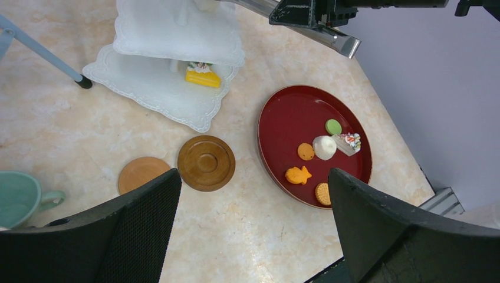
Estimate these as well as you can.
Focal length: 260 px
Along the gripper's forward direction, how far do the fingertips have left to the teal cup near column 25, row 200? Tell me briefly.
About 8.2 centimeters along the axis.
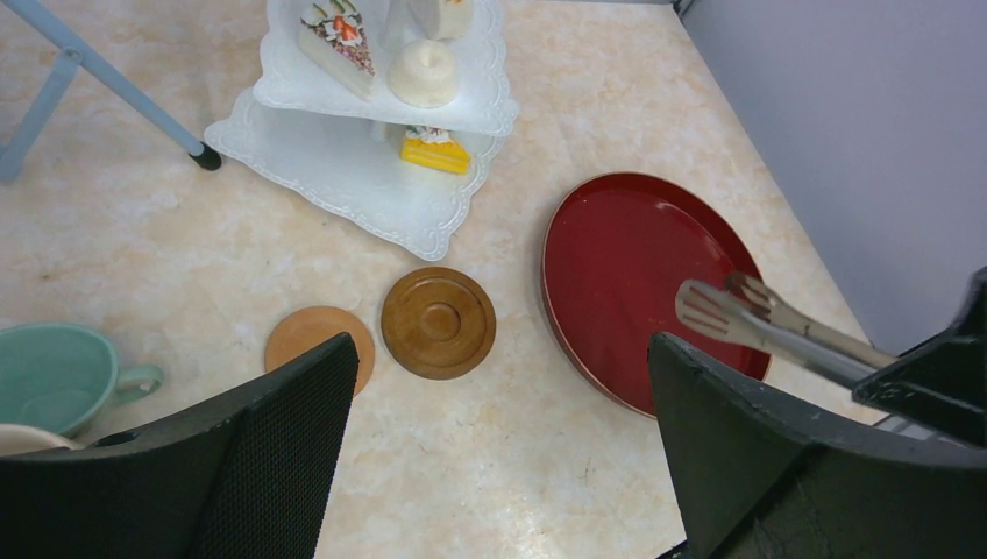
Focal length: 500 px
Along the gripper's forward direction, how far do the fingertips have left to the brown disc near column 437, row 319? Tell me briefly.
About 19.9 centimeters along the axis.
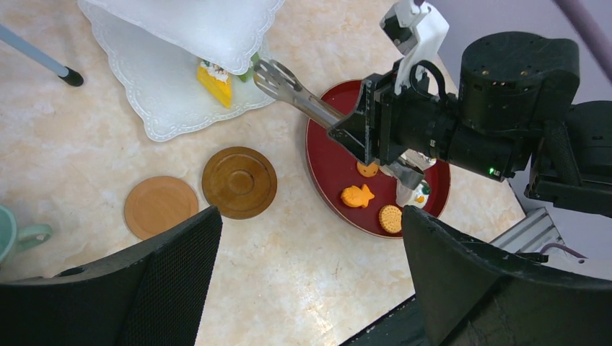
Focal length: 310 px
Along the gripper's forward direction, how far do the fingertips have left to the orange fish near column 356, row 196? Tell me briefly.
About 22.0 centimeters along the axis.
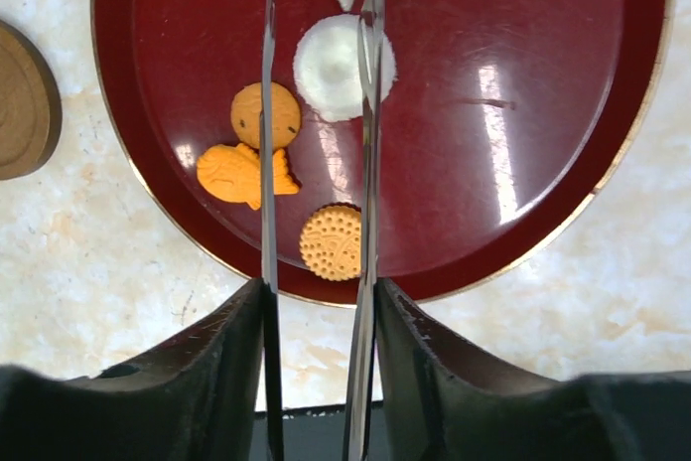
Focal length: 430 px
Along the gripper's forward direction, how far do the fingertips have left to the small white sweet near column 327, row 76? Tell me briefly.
About 12.7 centimeters along the axis.
